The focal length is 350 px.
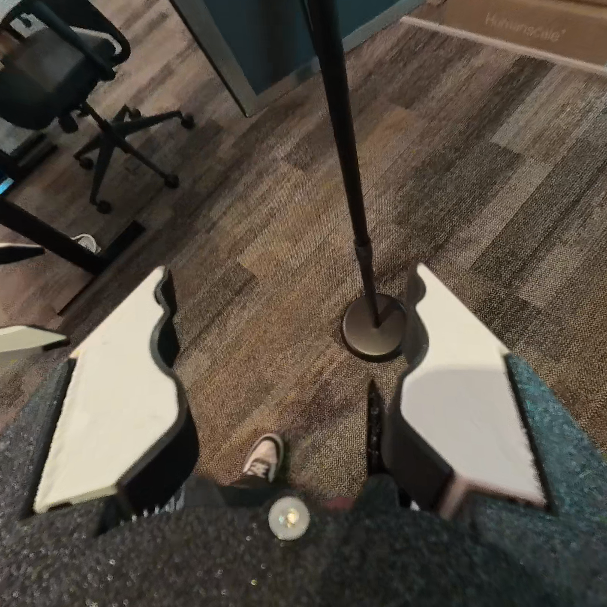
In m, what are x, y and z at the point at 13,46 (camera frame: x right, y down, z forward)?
(-1.217, -1.081, 1.399)

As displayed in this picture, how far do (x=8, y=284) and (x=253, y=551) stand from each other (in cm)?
225.1

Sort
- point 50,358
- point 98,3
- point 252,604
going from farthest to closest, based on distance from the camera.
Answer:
1. point 98,3
2. point 50,358
3. point 252,604

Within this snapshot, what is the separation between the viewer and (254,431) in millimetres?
1188

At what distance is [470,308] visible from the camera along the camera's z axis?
1.170 m

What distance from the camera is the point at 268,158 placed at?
5.299 ft

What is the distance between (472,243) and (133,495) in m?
1.366

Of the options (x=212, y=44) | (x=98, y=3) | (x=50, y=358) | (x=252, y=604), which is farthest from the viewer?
(x=98, y=3)

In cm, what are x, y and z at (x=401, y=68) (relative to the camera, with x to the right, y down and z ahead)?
(46.2, -110.3, 162.0)

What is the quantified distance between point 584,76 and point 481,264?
919 mm

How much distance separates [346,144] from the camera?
0.436 meters

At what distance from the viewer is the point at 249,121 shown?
5.691 feet

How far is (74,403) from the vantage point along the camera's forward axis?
7.3cm

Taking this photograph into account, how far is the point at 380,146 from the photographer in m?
1.489

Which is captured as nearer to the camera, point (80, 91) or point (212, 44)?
point (212, 44)

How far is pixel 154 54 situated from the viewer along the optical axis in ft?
7.065

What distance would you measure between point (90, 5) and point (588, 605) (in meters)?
1.775

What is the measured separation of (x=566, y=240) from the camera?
3.859 feet

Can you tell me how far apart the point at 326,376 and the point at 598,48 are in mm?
1595

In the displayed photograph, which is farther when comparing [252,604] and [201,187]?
[201,187]

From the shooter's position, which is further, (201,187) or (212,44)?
(201,187)

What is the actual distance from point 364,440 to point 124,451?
1138 mm

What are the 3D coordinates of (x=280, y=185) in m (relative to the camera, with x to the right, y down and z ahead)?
(-0.106, -0.531, 1.545)
